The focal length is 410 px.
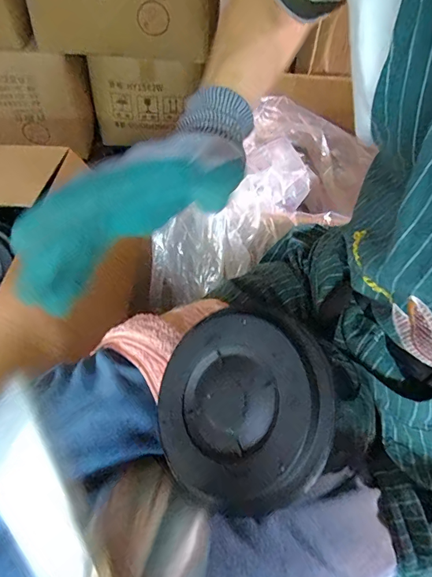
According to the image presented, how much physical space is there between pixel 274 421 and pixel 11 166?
2.471 feet

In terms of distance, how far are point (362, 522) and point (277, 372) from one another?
15.3 centimetres

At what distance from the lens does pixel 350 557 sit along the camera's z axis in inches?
11.25

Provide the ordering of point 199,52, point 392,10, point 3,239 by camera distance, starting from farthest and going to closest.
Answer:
point 199,52 → point 3,239 → point 392,10

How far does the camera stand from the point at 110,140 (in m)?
1.738

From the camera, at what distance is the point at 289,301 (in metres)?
0.422

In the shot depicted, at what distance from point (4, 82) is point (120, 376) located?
1.548 m

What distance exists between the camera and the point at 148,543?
189 mm

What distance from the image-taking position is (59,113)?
1.559 m

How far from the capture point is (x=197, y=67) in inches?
57.57

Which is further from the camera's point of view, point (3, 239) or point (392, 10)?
point (3, 239)

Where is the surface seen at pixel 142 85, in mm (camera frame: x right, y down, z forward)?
(-275, -764, 1533)

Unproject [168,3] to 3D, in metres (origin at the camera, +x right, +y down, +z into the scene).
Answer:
(-0.144, -0.862, 1.234)

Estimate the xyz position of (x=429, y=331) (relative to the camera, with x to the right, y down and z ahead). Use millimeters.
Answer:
(125, 25, 238)

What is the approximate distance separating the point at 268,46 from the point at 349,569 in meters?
0.402

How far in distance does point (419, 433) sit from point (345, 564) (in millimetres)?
108

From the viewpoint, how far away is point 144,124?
1682 millimetres

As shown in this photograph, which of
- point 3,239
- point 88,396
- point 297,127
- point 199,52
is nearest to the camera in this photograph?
point 88,396

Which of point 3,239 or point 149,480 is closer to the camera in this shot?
point 149,480

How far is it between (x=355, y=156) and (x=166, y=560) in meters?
0.928

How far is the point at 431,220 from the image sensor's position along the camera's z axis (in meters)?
0.190

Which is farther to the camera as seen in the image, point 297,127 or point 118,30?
point 118,30

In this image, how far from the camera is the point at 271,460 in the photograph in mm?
226
